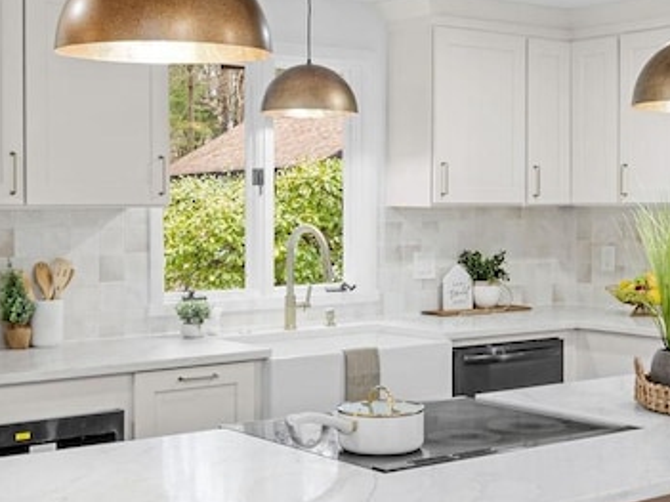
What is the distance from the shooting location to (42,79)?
4355 mm

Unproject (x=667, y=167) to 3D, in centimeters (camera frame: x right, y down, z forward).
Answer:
(152, -39, 544)

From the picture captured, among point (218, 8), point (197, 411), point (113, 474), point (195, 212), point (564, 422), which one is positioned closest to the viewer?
point (218, 8)

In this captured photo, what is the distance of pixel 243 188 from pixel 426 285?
106 cm

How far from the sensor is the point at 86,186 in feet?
14.6

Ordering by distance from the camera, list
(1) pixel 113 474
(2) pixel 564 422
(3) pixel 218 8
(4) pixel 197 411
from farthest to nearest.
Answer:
(4) pixel 197 411 → (2) pixel 564 422 → (1) pixel 113 474 → (3) pixel 218 8

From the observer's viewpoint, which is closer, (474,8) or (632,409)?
(632,409)

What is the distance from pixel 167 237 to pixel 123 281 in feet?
1.03

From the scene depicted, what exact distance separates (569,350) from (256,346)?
1559mm

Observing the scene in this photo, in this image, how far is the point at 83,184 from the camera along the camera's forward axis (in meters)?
4.44

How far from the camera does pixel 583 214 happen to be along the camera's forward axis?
6.29 m

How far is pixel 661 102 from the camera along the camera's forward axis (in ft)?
10.0

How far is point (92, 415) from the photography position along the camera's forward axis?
4.12m

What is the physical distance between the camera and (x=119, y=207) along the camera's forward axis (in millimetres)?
4547

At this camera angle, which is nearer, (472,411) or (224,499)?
(224,499)

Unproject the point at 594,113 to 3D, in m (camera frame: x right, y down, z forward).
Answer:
(1.25, -0.66, 5.75)

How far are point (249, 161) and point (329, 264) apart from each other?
66 cm

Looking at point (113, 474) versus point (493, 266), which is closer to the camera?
point (113, 474)

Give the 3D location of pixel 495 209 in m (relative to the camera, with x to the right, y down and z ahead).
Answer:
(0.81, -0.21, 6.06)

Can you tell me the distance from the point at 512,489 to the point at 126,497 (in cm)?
73

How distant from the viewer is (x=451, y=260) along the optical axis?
5.91 meters

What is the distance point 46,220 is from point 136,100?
1.96ft

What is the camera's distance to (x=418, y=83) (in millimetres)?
5467
